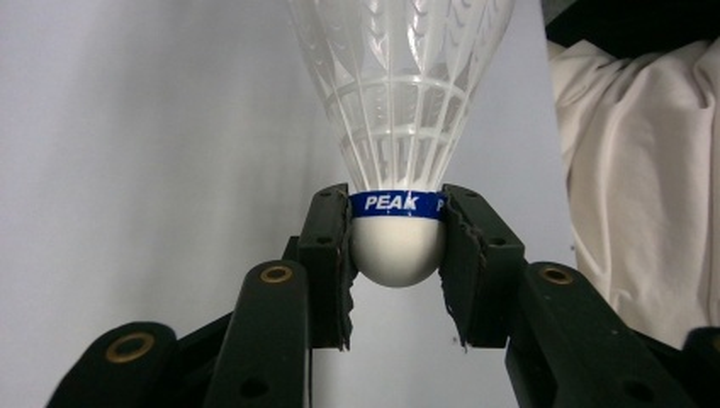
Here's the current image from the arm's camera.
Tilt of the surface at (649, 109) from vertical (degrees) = 25°
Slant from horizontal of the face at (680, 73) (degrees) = 36°
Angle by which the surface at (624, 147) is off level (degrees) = 45°
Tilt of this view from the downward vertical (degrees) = 18°
